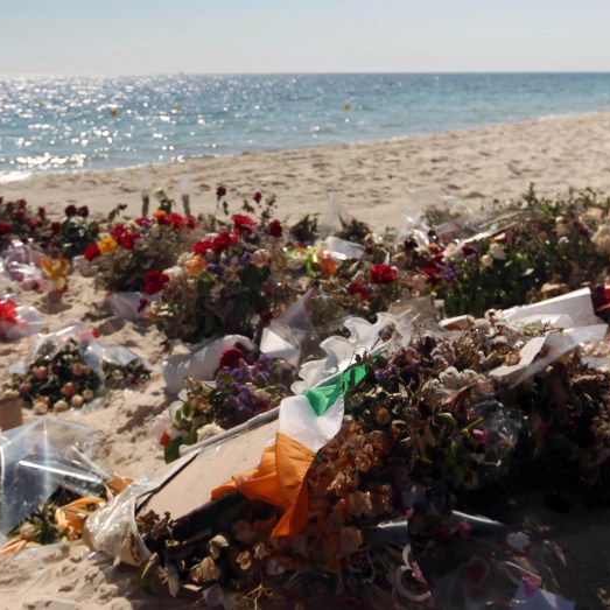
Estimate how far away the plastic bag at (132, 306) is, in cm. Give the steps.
Edges: (105, 301), (153, 301)
True size: about 31.2 cm
Apparent size = 153 - 105 = 48 px
Focal length: about 810 px
Distance from the camera = focal length * true size / apparent size = 810 * 31.2 / 48 = 526.5 cm
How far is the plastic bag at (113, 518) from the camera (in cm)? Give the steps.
Edges: (135, 481), (135, 566)
True size: about 27.5 cm
Apparent size = 566 - 481 = 85 px
Distance from the camera = focal length * true size / apparent size = 810 * 27.5 / 85 = 262.1 cm
